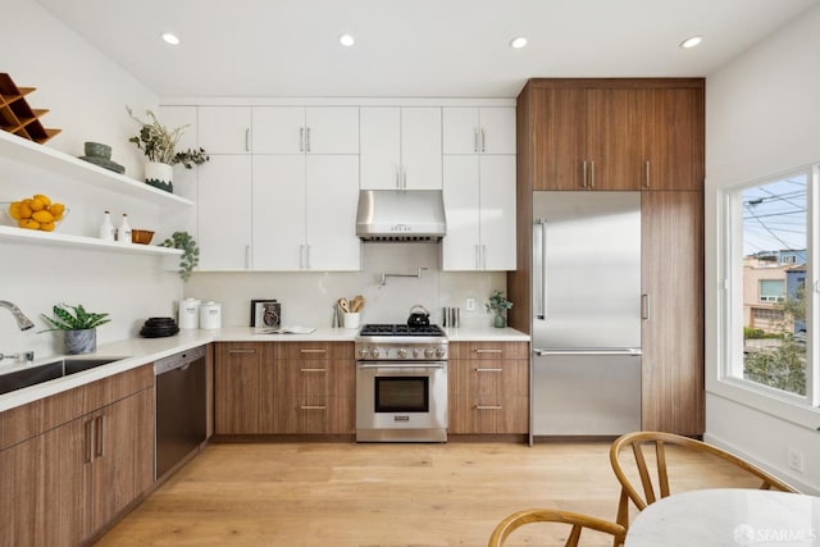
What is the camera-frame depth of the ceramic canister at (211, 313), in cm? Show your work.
Opposite edges: (210, 301), (210, 330)
Actual size across the view ≈ 25.9 cm
Apparent size = 330 - 301 = 29 px
Focal length ≈ 380 px
Distance = focal length * actual size / apparent size = 380 * 25.9 / 29 = 339.4 cm
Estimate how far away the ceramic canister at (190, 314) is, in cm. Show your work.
Opposite edges: (189, 297), (189, 330)
Actual size across the view ≈ 28.6 cm
Apparent size = 330 - 297 = 33 px
Distance = focal length * actual size / apparent size = 380 * 28.6 / 33 = 329.3 cm
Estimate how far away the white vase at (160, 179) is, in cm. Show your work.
Opposite edges: (145, 162), (172, 192)
Actual size across the view ≈ 31.3 cm
Apparent size = sqrt((172 - 145)^2 + (192 - 162)^2) = 40 px
Distance = focal length * actual size / apparent size = 380 * 31.3 / 40 = 297.4 cm
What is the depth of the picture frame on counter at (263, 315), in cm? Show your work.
Opposite edges: (250, 313), (281, 313)
Actual size across the view ≈ 28.5 cm
Apparent size = 281 - 250 = 31 px
Distance = focal length * actual size / apparent size = 380 * 28.5 / 31 = 349.4 cm
